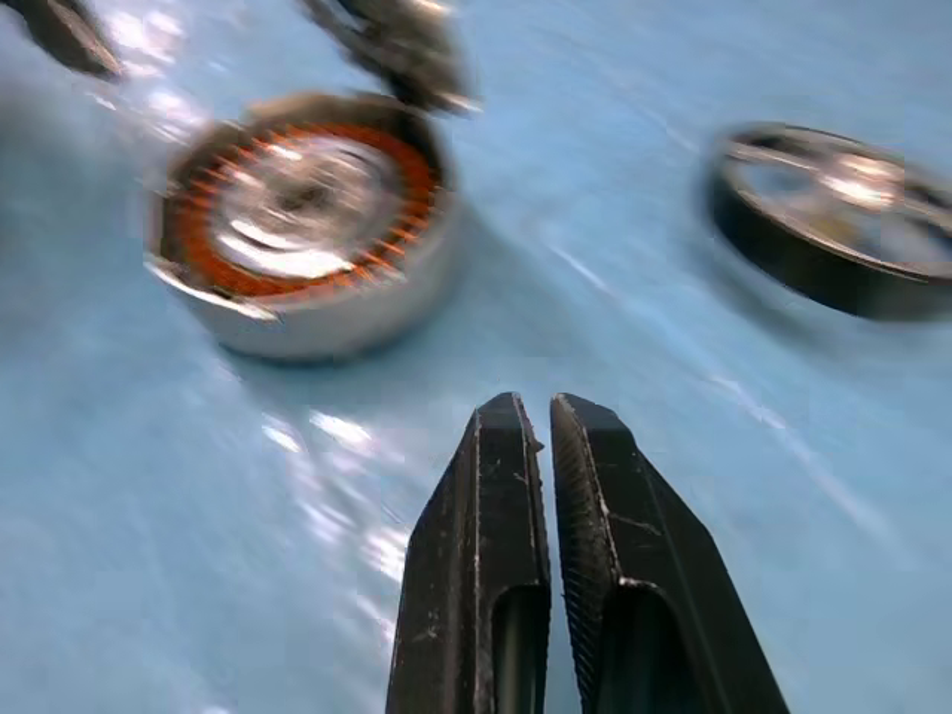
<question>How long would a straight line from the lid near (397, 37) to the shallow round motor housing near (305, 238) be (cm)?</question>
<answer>About 6.4 centimeters apart.</answer>
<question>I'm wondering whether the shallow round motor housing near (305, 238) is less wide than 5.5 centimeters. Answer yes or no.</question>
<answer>no</answer>
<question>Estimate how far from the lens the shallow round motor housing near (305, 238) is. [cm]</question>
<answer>Depth: 16.6 centimeters.</answer>
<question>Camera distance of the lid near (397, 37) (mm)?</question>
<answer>Estimated at 169 millimeters.</answer>
